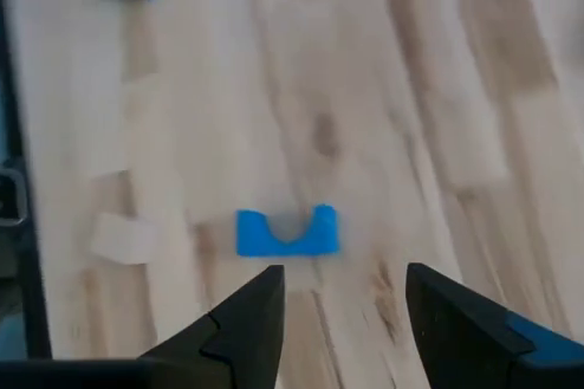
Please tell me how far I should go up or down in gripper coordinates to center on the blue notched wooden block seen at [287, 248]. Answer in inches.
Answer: 2.3 inches down
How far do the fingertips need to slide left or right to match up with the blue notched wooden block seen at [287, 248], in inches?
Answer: 1.1 inches to the left
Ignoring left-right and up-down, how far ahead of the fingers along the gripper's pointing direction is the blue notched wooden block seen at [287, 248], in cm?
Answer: 14.0 centimeters
